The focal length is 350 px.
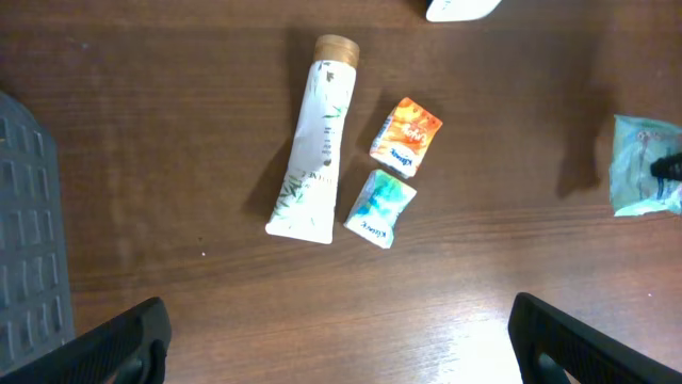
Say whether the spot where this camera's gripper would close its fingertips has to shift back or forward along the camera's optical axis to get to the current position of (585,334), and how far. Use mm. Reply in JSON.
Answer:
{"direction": "back", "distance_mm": 25}

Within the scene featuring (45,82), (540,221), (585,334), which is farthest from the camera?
(540,221)

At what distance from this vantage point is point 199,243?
1.173 ft

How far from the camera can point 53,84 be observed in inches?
13.21

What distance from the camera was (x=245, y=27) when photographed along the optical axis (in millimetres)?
379

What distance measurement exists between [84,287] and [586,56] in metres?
0.670

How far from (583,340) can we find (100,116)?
0.413 meters

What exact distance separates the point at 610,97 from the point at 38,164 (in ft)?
2.208

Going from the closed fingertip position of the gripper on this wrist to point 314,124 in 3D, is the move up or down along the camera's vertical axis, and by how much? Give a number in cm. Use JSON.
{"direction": "up", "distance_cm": 10.3}

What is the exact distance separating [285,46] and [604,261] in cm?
50.0

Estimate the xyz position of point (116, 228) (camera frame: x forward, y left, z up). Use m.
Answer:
(0.341, 0.224, -0.036)

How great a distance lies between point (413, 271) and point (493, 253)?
10.9cm

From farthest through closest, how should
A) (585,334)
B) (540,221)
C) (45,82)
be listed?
(540,221) > (45,82) > (585,334)

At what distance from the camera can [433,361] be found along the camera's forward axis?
1.333 feet

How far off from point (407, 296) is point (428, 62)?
28.3 cm

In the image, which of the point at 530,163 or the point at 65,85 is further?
the point at 530,163

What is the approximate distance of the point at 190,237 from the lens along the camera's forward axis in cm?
35.6

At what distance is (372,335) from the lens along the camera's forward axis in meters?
0.392

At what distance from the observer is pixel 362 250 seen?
39.4 cm

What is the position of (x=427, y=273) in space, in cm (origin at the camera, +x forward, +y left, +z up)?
(41.0, -10.2, -9.5)

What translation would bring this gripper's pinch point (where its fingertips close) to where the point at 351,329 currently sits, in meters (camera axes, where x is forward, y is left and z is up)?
(0.292, -0.011, -0.119)

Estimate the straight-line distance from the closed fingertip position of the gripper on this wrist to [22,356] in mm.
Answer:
270

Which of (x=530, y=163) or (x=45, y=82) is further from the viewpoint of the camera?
(x=530, y=163)

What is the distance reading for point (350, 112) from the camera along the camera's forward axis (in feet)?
1.309

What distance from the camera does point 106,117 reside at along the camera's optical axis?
34.4cm

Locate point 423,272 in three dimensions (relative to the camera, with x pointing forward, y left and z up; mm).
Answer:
(409, -96, -94)
